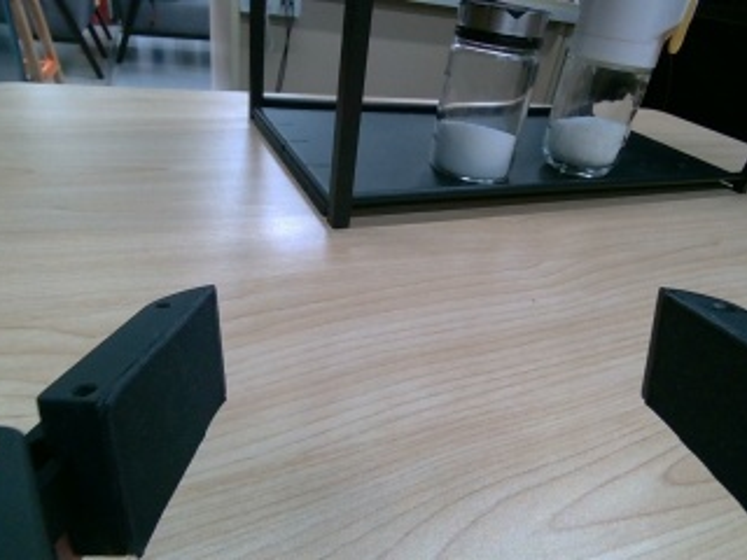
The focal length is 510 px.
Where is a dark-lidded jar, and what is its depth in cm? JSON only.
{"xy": [489, 96], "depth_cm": 31.3}
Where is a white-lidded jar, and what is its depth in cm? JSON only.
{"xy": [608, 87], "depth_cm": 34.5}
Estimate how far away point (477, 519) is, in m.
0.145
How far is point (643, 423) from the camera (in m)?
0.187
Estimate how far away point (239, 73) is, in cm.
149.6
